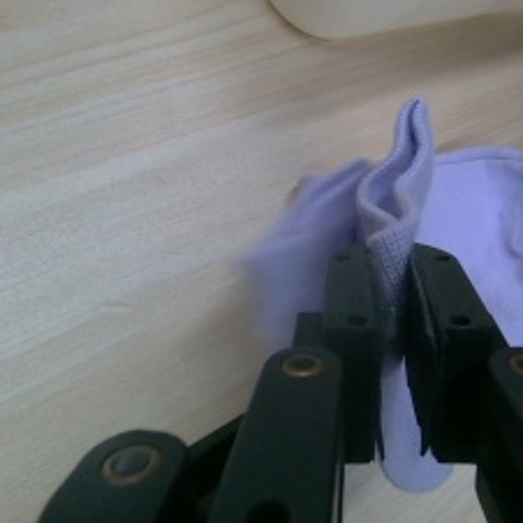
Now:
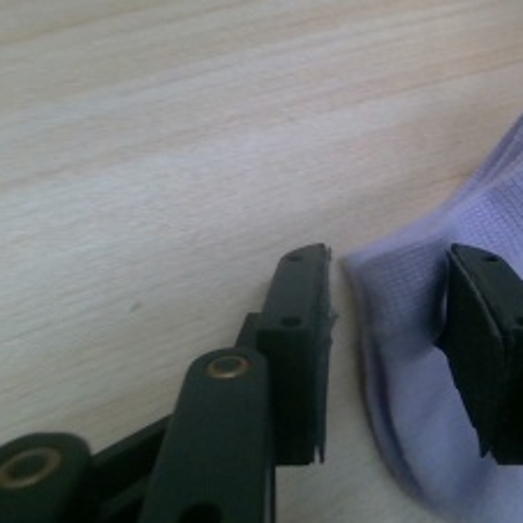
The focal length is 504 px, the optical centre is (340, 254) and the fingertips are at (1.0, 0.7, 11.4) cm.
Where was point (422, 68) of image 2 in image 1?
[159, 128]
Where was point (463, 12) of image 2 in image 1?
[196, 81]
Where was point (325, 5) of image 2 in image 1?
[69, 86]
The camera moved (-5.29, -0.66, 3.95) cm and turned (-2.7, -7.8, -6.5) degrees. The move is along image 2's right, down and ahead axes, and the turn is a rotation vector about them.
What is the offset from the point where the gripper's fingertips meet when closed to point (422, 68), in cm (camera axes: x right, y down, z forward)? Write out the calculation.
In image 1: (159, 128)
Lens distortion: small
Without the rotation = (159, 128) rotated by (2.7, 7.8, 6.5) degrees = (247, 92)
Parallax in x = 247 − 422 = -175 px
Pixels from centre = 247 − 340 = -93 px
Depth = (focal length × move right − pixels from centre × move ahead) ÷ parallax = (504 × (-5.29) − (-93) × 3.95) ÷ (-175) = (-2666.16 − (-367.35)) ÷ (-175) = -2298.81 ÷ (-175) = 13.1 cm
Right of the camera = (x − centre x) × depth ÷ focal length = (422 − 340) × 13.1 ÷ 504 = 2.1 cm
Down from the camera = (y − centre y) × depth ÷ focal length = (68 − 254) × 13.1 ÷ 504 = -4.8 cm
From the fingertips = (right, down, depth) − fingertips = (2.1, -4.8, 13.1) − (1.0, 0.7, 11.4) = (1.1, -5.5, 1.7) cm
Between the fingers? no
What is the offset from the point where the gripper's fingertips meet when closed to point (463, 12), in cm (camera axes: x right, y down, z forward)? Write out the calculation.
In image 1: (196, 81)
Lens distortion: small
Without the rotation = (196, 81) rotated by (2.7, 7.8, 6.5) degrees = (287, 48)
Parallax in x = 287 − 463 = -176 px
Pixels from centre = 287 − 340 = -53 px
Depth = (focal length × move right − pixels from centre × move ahead) ÷ parallax = (504 × (-5.29) − (-53) × 3.95) ÷ (-176) = (-2666.16 − (-209.35)) ÷ (-176) = -2456.81 ÷ (-176) = 14.0 cm
Right of the camera = (x − centre x) × depth ÷ focal length = (463 − 340) × 14.0 ÷ 504 = 3.4 cm
Down from the camera = (y − centre y) × depth ÷ focal length = (12 − 254) × 14.0 ÷ 504 = -6.7 cm
From the fingertips = (right, down, depth) − fingertips = (3.4, -6.7, 14.0) − (1.0, 0.7, 11.4) = (2.4, -7.4, 2.6) cm
Between the fingers? no
